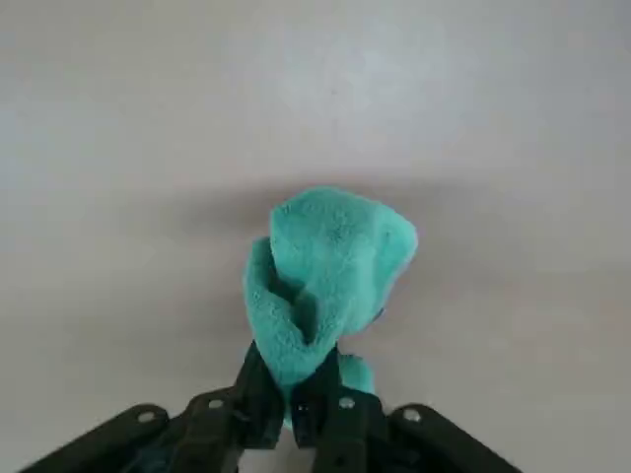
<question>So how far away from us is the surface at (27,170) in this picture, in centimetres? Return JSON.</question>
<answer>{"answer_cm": 26.7}</answer>
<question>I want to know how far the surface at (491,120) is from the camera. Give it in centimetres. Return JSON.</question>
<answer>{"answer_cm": 24.4}</answer>
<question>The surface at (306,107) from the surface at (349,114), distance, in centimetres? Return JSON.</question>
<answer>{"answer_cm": 2.8}</answer>
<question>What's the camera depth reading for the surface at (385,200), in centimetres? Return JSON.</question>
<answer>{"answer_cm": 26.1}</answer>
